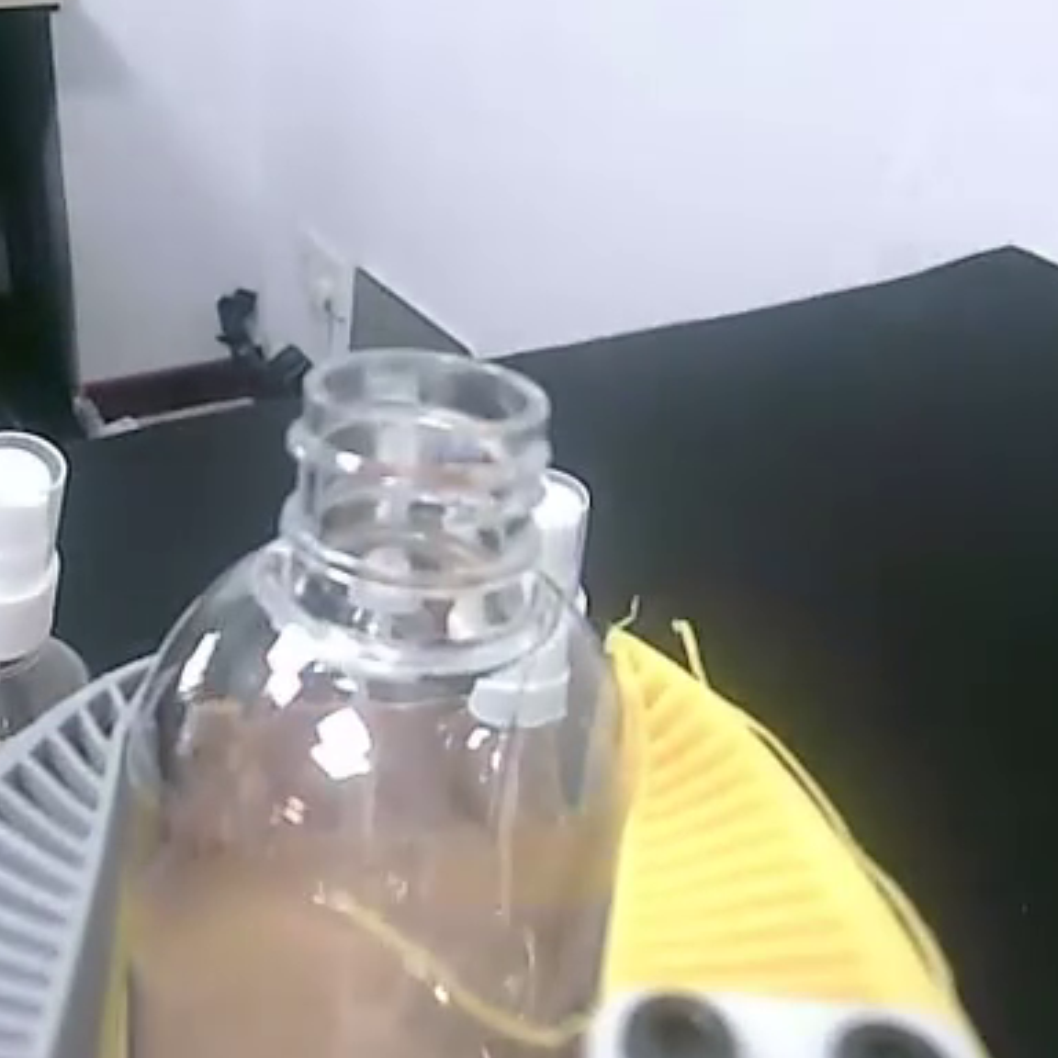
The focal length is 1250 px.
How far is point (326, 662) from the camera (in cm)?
9.7
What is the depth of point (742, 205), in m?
0.99
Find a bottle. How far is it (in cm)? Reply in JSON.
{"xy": [365, 924], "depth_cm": 9.6}
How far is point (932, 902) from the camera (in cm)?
34.7
